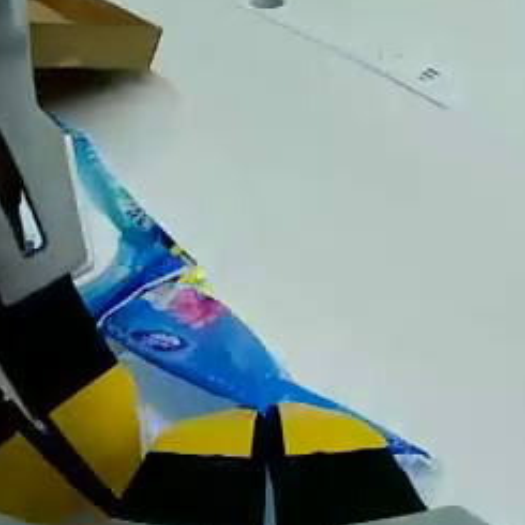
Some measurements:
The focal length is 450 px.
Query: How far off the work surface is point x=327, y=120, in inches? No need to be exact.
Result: ~0 inches
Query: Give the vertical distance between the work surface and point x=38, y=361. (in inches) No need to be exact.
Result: ~5 inches
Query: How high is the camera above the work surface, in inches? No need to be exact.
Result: ~9 inches
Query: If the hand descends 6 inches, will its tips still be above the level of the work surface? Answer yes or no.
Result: No
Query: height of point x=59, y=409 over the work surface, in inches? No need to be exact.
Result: ~5 inches
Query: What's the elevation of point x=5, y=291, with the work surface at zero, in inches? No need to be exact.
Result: ~6 inches
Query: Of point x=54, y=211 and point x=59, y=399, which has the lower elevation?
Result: Point x=59, y=399
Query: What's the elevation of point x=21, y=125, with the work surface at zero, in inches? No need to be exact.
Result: ~7 inches
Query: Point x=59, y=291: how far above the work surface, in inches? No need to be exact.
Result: ~6 inches
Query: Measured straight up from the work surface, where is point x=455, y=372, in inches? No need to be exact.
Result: ~0 inches
